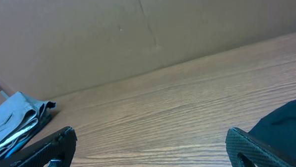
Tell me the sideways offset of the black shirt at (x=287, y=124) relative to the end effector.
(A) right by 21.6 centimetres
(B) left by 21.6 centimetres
A
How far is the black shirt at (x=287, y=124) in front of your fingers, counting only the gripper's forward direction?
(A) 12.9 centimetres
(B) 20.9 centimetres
A
